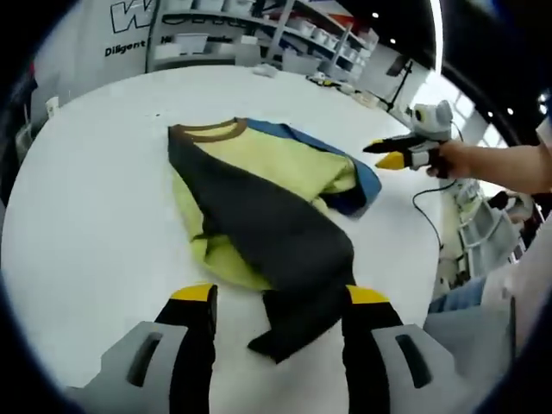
Checking the spot at pixel x=335, y=141 against the garment at x=267, y=223, the farther from the camera turns out to be the spot at pixel x=335, y=141.
Of the spot at pixel x=384, y=111 and the spot at pixel x=311, y=356, the one nearer the lens is the spot at pixel x=311, y=356.
Looking at the spot at pixel x=201, y=247 and the spot at pixel x=185, y=162, the camera sits closer to the spot at pixel x=201, y=247.
From where the picture was taken, the spot at pixel x=244, y=62 is about 1570 mm away.
The spot at pixel x=340, y=206 appears at a camera distance of 252 mm.
